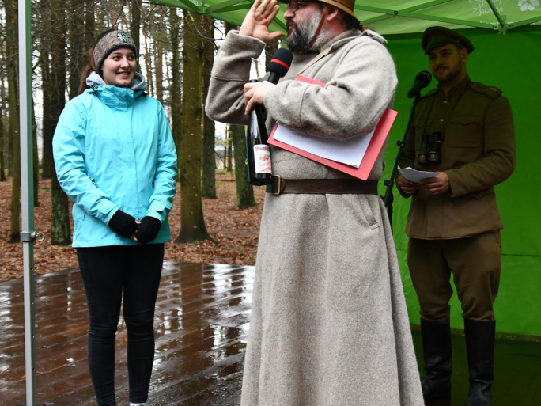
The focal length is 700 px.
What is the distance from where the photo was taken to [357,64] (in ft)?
7.63

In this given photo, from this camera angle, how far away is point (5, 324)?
5270 millimetres

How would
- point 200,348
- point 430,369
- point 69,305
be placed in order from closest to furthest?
1. point 430,369
2. point 200,348
3. point 69,305

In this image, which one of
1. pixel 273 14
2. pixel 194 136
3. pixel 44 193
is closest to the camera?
pixel 273 14

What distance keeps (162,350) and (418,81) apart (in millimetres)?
2414

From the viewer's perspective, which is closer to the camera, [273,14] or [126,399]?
[273,14]

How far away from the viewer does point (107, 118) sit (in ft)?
10.1

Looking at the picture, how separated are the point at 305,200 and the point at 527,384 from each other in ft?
7.88

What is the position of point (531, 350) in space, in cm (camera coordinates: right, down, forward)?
(179, 101, 488)

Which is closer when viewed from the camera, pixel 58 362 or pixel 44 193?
pixel 58 362

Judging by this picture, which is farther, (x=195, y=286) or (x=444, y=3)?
(x=195, y=286)

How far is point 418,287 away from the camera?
3878mm

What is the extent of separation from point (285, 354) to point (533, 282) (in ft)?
11.1

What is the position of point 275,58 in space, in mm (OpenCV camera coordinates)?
(18, -508, 2468)

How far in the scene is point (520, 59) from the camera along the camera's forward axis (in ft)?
16.8

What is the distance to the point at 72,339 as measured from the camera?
489cm

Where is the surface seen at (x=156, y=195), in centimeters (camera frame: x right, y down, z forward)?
(-51, -3, 313)

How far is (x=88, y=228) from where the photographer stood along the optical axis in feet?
9.77

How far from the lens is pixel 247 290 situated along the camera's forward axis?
21.9 ft

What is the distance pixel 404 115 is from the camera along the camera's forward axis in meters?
5.40

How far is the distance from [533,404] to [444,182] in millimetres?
1289

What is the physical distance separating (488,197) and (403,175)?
0.52m

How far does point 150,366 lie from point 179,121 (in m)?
13.0
